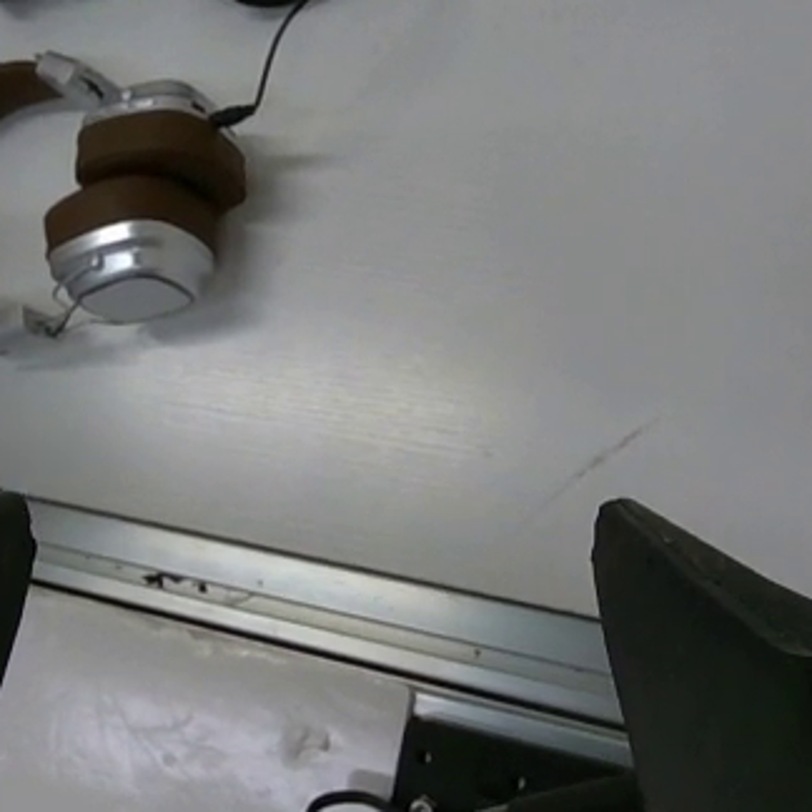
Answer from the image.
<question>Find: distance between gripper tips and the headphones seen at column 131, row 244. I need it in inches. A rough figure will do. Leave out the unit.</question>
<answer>12</answer>
